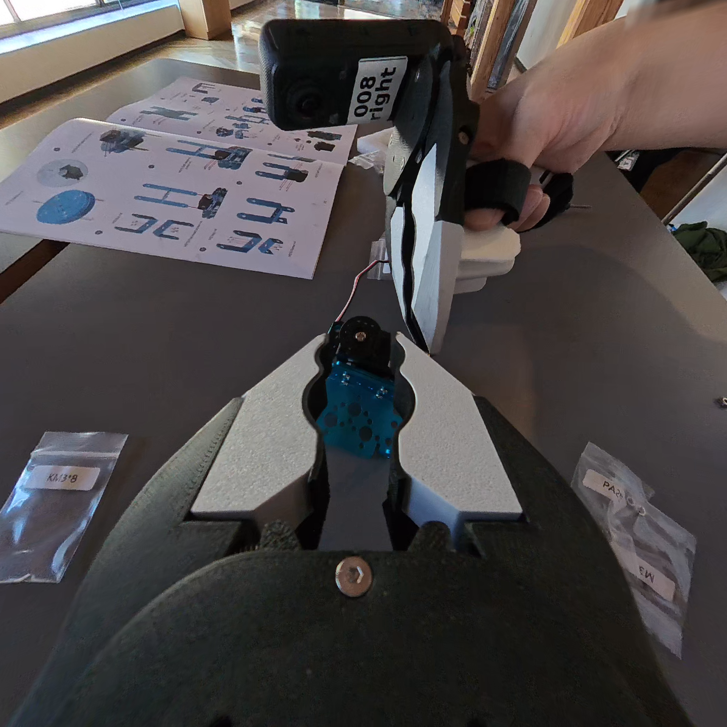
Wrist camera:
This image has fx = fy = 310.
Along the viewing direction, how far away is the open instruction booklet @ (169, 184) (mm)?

289 millimeters.

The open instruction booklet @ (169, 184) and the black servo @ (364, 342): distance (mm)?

It comes to 282 millimeters.

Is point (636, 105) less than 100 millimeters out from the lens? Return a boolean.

false

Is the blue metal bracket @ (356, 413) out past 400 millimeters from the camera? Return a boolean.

false

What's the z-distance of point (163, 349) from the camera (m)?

Its depth is about 0.195 meters.

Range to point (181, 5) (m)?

That's 3.979 meters.

